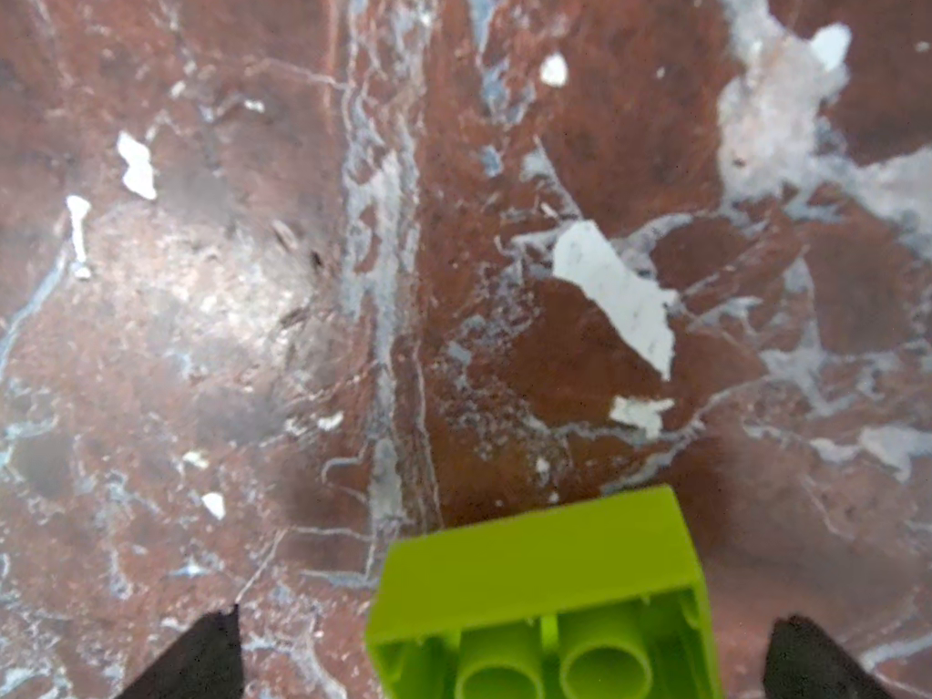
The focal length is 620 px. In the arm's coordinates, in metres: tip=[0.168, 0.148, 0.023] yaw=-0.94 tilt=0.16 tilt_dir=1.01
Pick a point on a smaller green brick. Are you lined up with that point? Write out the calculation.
Smaller green brick: pixel (538, 632)
Where the gripper would land: (487, 644)
Error right in the picture ≈ 0.007 m
Error up in the picture ≈ 0.003 m
Picture right, in the arm's axes = (cos(yaw), sin(yaw)) = (cos(-0.94), sin(-0.94)) = (0.590, -0.808)
Picture up, in the arm's axes = (-sin(yaw), cos(yaw)) = (0.808, 0.590)
Move = error right × picture right + error up × picture up = 0.007 × (0.590, -0.808) + 0.003 × (0.808, 0.590) = (0.007, -0.004) m
New position = tip + move = (0.168, 0.148) + (0.007, -0.004) = (0.175, 0.144) m
Distance to move = √(0.007² + (-0.004)²) = 0.008 m
Lined up (within 0.02 m)? 0.008 < 0.02, so yes
